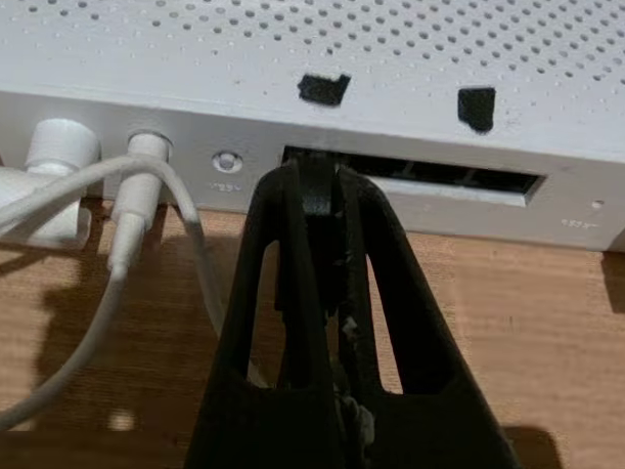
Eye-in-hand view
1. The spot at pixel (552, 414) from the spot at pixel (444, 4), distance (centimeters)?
Around 9 cm, point to point.
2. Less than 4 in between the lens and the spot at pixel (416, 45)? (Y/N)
N
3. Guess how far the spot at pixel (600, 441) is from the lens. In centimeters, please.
About 14 cm from the camera.
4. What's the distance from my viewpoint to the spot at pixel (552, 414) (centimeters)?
It's about 14 cm away.
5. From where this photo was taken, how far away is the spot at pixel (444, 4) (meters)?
I'd say 0.15 m.
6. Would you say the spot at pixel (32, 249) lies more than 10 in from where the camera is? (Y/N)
N
